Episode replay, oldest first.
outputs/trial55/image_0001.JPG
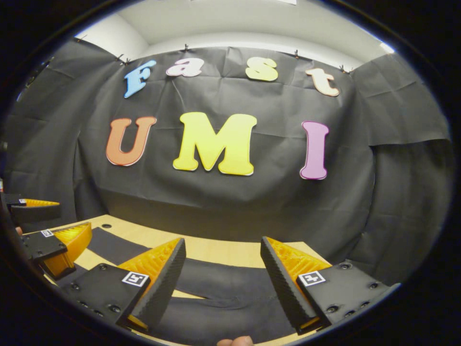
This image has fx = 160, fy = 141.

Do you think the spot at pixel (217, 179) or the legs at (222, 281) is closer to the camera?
the legs at (222, 281)
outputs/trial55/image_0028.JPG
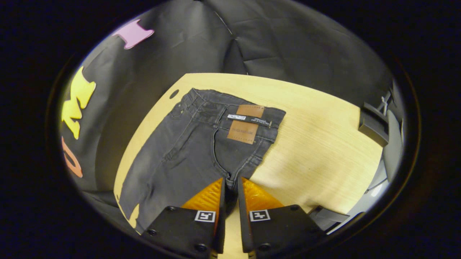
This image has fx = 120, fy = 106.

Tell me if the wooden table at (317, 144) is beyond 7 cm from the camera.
yes
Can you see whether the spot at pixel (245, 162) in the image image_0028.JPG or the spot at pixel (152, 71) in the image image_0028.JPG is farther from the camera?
the spot at pixel (152, 71) in the image image_0028.JPG
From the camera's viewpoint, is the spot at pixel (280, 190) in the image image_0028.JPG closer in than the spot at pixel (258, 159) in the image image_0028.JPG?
yes
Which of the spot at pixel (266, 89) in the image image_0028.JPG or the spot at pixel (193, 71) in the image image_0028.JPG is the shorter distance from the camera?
the spot at pixel (266, 89) in the image image_0028.JPG
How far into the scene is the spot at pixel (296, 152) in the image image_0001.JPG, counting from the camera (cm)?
64.6 cm
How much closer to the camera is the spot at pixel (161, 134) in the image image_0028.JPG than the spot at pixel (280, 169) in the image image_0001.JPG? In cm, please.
35.4 cm
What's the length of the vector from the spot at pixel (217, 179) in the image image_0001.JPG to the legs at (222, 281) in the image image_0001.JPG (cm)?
43.7 cm
